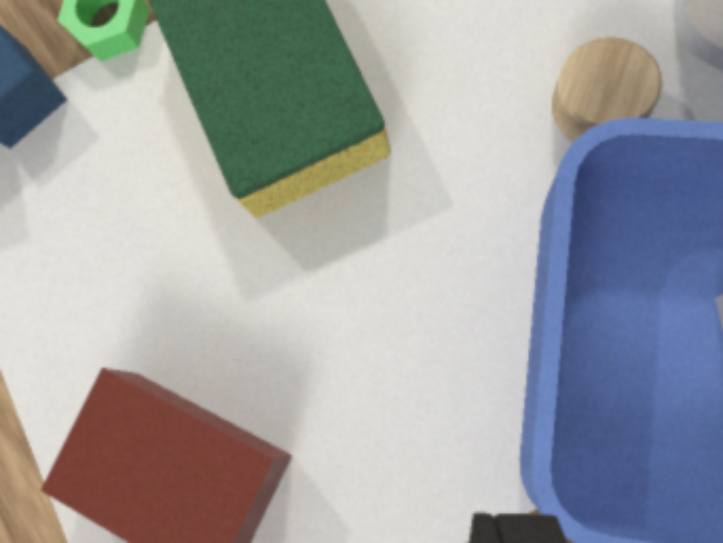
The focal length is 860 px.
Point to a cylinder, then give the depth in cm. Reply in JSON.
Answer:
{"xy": [605, 85], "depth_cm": 32.0}

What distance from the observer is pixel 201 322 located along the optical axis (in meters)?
0.345

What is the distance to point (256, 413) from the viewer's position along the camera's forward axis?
33.6cm

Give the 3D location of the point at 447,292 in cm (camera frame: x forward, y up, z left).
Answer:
(33.7, -0.8, -3.2)

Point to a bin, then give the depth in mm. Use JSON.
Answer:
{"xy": [673, 364], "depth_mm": 322}

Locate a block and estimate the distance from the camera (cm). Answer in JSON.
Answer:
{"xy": [165, 476], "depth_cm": 29.8}

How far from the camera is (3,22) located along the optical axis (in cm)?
38.2

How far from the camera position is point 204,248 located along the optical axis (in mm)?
350

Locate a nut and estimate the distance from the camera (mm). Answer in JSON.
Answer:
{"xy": [91, 1], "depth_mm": 367}

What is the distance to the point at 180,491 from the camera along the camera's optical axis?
29.6 cm

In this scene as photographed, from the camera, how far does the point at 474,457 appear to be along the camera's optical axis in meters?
0.326

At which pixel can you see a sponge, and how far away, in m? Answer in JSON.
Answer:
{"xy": [269, 70], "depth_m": 0.320}

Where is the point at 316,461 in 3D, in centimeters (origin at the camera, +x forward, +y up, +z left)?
(33.1, -7.3, 1.8)

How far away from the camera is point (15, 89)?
337mm

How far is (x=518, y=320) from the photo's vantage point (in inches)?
13.10

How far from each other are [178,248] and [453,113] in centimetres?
12.4
